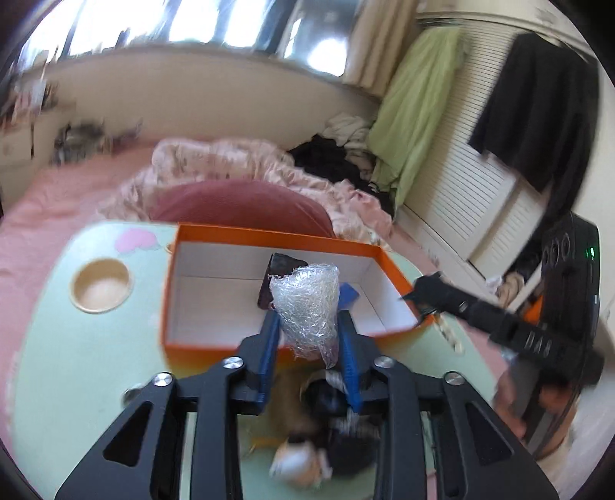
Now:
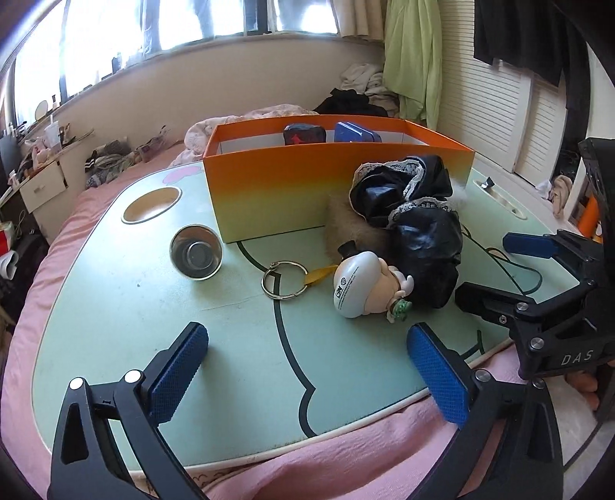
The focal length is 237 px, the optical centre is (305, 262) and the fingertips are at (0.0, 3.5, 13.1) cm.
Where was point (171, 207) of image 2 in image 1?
[120, 307]
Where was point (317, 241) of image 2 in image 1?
[267, 408]
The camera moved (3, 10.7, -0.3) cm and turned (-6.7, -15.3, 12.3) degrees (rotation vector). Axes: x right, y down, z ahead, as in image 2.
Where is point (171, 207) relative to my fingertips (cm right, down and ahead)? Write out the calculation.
Same point in image 1: (120, 307)
Lens distortion: too large to triangulate
Estimated depth ≈ 21.6 cm
Right of the camera ≈ -14.2 cm
Down from the camera ≈ -5.8 cm
Offset = (right, down, depth) − fingertips = (-14.2, -5.8, 21.6) − (0.0, 3.5, 13.1) = (-14.2, -9.3, 8.5) cm
Would the fingertips close on that exact spot? no
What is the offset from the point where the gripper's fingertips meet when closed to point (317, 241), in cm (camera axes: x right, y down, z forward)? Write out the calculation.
Same point in image 1: (267, 408)
Lens distortion: too large to triangulate
Estimated depth ≈ 17.7 cm
Right of the camera = (x − centre x) × depth / focal length = (317 − 305) × 17.7 / 237 = 0.9 cm
Down from the camera = (y − centre y) × depth / focal length = (241 − 262) × 17.7 / 237 = -1.6 cm
Offset = (right, down, depth) − fingertips = (0.9, -1.6, 17.7) − (0.0, 3.5, 13.1) = (0.9, -5.1, 4.6) cm
Would the fingertips close on that exact spot? no
